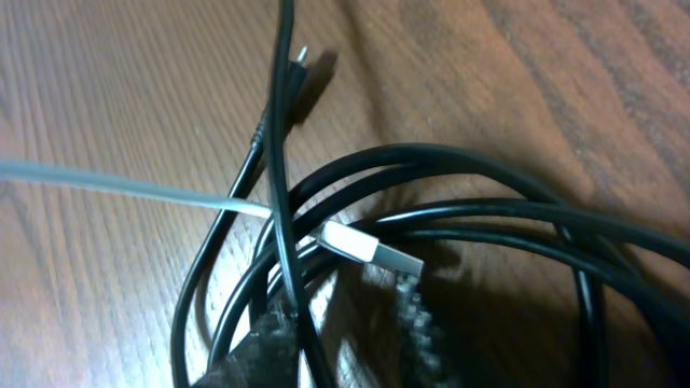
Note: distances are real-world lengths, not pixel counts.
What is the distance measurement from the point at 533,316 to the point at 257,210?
0.286ft

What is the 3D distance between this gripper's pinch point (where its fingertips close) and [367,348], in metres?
0.014

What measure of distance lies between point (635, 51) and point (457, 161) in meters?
0.053

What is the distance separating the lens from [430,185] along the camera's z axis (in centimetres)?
10.2

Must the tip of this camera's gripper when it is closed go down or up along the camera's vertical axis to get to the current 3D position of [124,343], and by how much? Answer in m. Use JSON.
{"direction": "down", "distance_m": 0.024}

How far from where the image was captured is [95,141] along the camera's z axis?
0.517 feet

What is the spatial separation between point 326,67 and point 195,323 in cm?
10.1

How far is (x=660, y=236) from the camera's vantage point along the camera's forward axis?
0.076 m

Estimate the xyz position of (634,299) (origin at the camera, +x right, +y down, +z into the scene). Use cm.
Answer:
(6.6, 2.4, 7.8)

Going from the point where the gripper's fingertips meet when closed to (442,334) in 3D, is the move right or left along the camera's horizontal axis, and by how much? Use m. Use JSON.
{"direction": "right", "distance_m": 0.020}

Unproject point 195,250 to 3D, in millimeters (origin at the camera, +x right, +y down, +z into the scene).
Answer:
(-54, 22, 128)

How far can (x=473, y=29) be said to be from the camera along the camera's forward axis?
4.08 inches

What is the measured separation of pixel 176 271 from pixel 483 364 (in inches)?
4.22

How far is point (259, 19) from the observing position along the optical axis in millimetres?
134

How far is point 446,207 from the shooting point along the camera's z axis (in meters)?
0.089

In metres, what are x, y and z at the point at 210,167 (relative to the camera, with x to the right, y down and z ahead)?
(-0.049, -0.009, 0.131)

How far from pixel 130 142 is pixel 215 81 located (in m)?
0.048

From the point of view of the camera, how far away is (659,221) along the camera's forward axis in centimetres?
8.1

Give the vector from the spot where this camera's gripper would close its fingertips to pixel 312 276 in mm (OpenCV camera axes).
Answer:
(-9, -10, 9)

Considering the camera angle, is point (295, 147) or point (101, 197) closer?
point (295, 147)

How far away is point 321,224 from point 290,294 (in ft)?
0.067

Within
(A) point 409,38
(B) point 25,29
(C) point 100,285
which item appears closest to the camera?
(A) point 409,38

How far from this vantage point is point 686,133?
82 mm

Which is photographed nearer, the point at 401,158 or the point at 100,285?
the point at 401,158

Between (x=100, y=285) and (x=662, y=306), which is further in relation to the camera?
(x=100, y=285)

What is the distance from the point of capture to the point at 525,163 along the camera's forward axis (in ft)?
0.307

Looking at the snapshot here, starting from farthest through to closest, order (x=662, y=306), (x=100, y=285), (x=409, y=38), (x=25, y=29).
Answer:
(x=25, y=29), (x=100, y=285), (x=409, y=38), (x=662, y=306)
